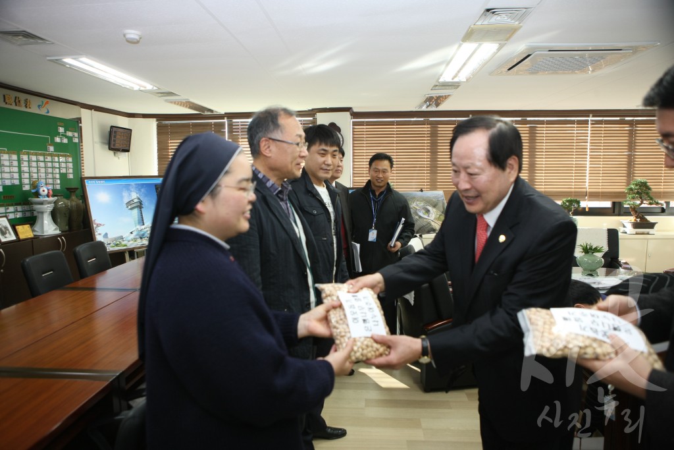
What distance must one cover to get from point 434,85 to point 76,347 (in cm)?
420

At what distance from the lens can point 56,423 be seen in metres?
1.28

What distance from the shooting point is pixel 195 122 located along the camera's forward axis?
675 centimetres

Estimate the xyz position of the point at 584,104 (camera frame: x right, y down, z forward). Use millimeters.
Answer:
(3601, -1755, 5926)

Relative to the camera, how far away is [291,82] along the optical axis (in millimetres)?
4398

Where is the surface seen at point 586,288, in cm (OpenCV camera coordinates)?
(126, 32, 205)

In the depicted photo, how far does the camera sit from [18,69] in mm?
3904

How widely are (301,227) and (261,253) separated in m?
0.33

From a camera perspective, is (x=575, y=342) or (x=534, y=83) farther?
(x=534, y=83)

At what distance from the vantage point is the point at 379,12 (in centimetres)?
258

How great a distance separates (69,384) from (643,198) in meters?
7.00

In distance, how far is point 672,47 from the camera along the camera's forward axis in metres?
3.33

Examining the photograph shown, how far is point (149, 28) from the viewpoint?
9.24 feet

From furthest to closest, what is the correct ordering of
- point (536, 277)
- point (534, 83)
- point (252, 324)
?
point (534, 83), point (536, 277), point (252, 324)

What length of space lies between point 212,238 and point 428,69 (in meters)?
3.55

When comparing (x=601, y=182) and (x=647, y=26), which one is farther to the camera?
(x=601, y=182)

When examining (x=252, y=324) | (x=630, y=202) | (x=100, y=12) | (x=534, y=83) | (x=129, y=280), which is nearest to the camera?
(x=252, y=324)

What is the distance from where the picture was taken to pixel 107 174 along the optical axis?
20.3ft

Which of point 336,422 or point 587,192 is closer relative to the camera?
point 336,422

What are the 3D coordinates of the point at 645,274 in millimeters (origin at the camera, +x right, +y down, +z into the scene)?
(1453, 233, 1916)

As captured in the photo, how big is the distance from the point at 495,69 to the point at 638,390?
3663mm

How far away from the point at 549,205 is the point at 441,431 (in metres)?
1.93

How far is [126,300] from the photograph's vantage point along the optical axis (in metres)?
2.69
